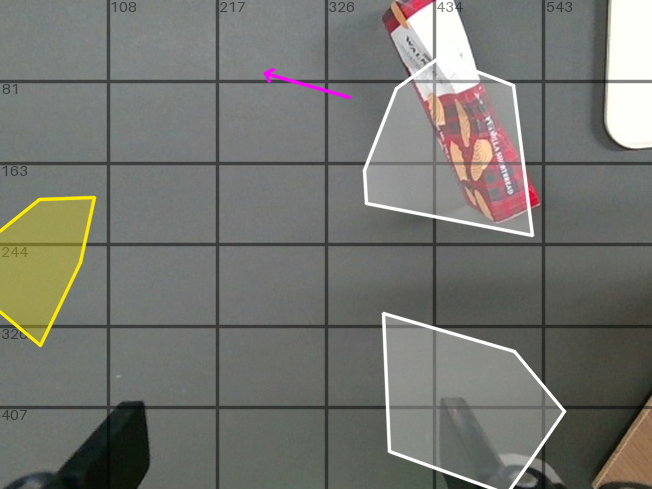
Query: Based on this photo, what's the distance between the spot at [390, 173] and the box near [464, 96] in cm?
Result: 13.8
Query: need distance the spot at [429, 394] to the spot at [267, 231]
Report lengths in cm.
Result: 27.6
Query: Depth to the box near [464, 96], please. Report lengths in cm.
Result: 40.9
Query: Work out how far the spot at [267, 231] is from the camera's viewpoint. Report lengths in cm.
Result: 55.6
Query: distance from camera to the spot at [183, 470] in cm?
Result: 65.2
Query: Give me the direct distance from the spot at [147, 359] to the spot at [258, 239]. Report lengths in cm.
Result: 20.9
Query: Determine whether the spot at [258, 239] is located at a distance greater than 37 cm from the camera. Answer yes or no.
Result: yes
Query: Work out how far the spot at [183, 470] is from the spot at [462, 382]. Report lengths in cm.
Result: 37.7
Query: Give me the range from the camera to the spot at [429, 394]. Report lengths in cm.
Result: 60.4
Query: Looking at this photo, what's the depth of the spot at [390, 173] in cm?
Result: 53.2
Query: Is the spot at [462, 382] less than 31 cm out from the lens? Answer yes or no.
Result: no
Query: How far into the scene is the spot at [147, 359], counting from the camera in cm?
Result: 60.8
